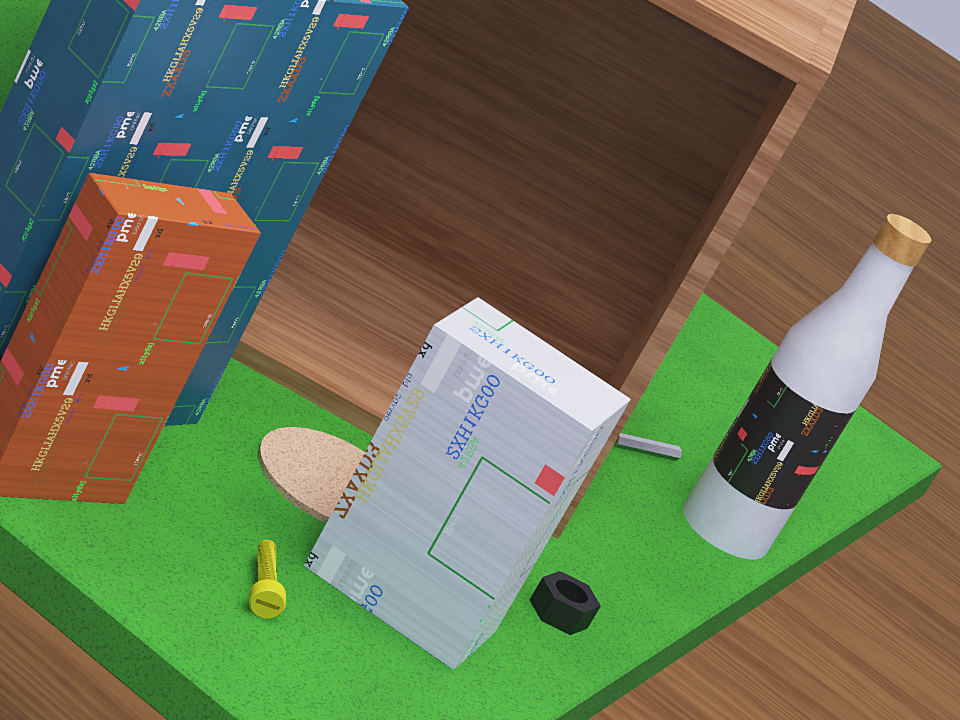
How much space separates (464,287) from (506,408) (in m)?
0.418

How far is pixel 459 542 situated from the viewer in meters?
1.550

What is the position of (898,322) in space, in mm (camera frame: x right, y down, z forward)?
(674, -60, 4784)

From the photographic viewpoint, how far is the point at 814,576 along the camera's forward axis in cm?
386.8

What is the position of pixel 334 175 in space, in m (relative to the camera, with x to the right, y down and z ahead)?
(-0.094, -0.119, 1.921)

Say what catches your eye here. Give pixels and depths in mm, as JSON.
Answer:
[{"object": "box", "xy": [465, 481], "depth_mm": 1539}]

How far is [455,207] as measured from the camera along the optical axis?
1912mm

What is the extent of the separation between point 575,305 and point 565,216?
6.1 cm

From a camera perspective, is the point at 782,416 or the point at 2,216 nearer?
the point at 2,216

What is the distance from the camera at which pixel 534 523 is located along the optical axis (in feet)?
5.021

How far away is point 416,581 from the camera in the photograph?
5.137 ft

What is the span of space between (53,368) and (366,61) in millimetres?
237

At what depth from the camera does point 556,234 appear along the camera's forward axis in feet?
6.247

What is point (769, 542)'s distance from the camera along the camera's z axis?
1846 millimetres

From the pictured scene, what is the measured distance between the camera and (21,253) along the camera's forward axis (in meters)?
1.475

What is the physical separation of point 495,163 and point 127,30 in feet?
1.667

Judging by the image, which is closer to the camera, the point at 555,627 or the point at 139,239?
the point at 139,239

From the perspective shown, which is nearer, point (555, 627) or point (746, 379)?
point (555, 627)
